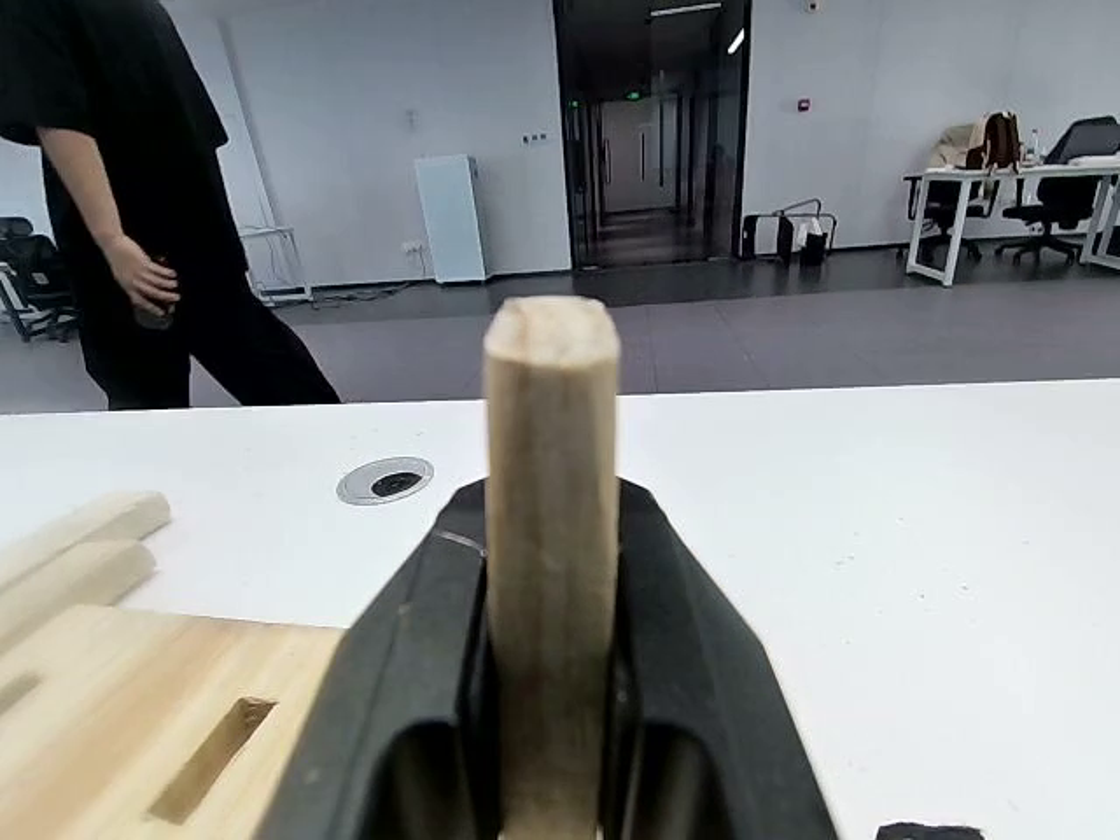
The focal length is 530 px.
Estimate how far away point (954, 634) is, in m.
0.178
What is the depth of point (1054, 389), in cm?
32.0
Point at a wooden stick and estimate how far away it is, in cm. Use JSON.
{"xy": [578, 550], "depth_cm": 5.7}
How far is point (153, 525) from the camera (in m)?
0.264
